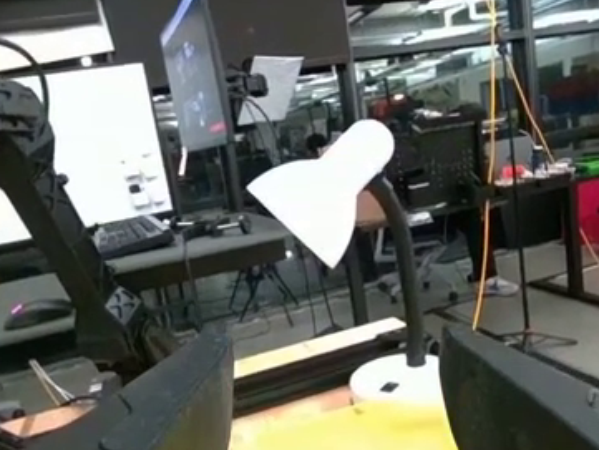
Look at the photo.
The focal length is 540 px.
camera to the spot at pixel (473, 273) distance pls
[centimetres] Return JSON. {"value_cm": 332.3}
Let me know the depth of the spot at pixel (14, 387). [centimetres] Return JSON. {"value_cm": 287.1}
I need to know if the spot at pixel (118, 324) is closer than 40 centimeters to the camera. Return JSON. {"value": false}
The spot at pixel (203, 45) is how far from the camera, in centimetres? Return JSON. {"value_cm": 108.5}
Need depth of the spot at pixel (138, 372) from the camera. [centimetres] Return JSON. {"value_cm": 62.0}
Determine the distance from the spot at pixel (218, 58) to the spot at pixel (138, 372). [centimetres] Return JSON. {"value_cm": 65.6}
What's the depth of the spot at pixel (302, 386) in this frame, in centimetres? Return JSON. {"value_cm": 66.9}
